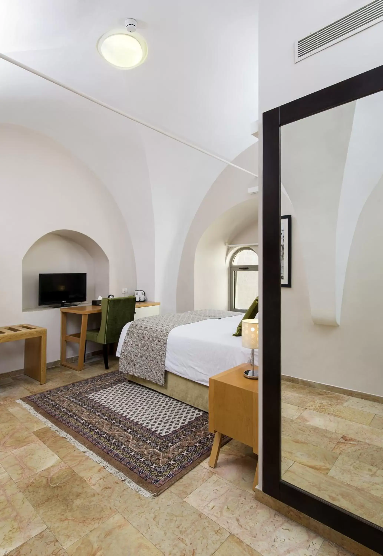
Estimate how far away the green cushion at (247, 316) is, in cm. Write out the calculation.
Edge pixels: (258, 296), (234, 336)
Physical size ≈ 41.9 cm
Size in the image = √((258 − 234)² + (336 − 296)²) = 47 px
Focal length ≈ 310 px
Depth = focal length × physical size ÷ size in the image = 310 × 41.9 ÷ 47 = 276.4 cm
